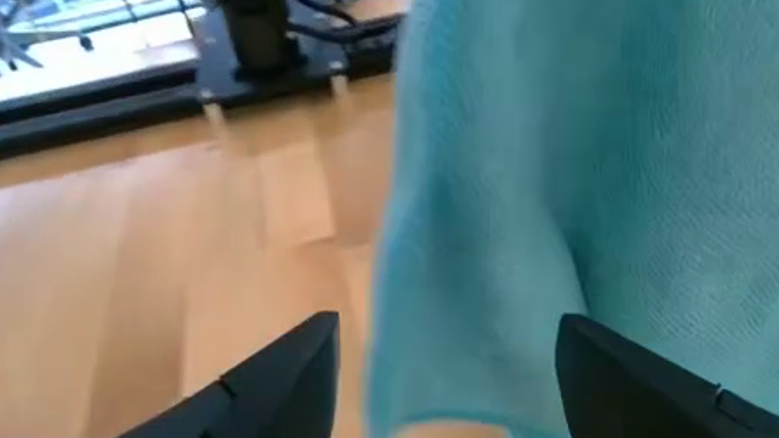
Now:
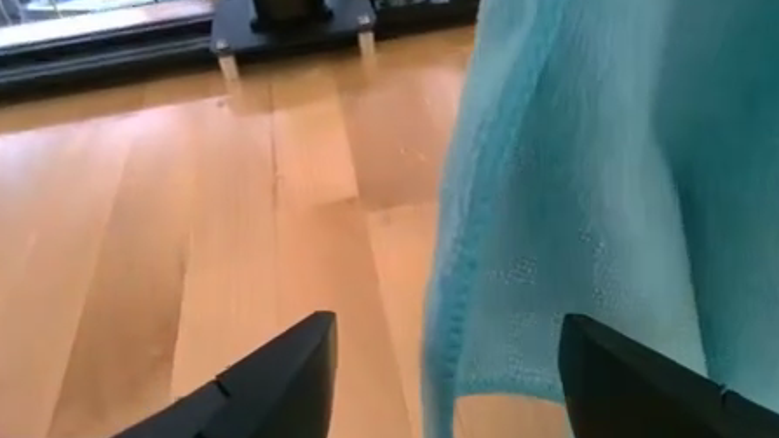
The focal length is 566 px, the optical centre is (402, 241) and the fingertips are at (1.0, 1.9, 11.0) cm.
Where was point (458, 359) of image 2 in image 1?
[397, 394]
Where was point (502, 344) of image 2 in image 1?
[438, 378]
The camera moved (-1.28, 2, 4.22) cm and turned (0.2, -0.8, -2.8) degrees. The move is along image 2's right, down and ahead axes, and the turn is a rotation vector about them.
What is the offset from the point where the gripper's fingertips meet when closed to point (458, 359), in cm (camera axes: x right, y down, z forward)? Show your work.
In image 1: (397, 394)
Lens distortion: small
With the camera's turn undone = (397, 394) rotated by (-0.2, 0.8, 2.8) degrees = (397, 396)
Shift in x = 397 − 458 = -61 px
Pixels from centre = 397 − 402 = -5 px
Depth = (focal length × move right − pixels from centre × move ahead) / shift = (566 × (-1.28) − (-5) × 4.22) / (-61) = (-724.48 − (-21.1)) / (-61) = -703.38 / (-61) = 11.5 cm
Right of the camera = (x − centre x) × depth / focal length = (458 − 402) × 11.5 / 566 = 1.1 cm
Down from the camera = (y − centre y) × depth / focal length = (359 − 241) × 11.5 / 566 = 2.4 cm
Offset = (right, down, depth) − fingertips = (1.1, 2.4, 11.5) − (1.0, 1.9, 11.0) = (0.1, 0.5, 0.5) cm
If I closed now, would that point be between the fingertips? yes
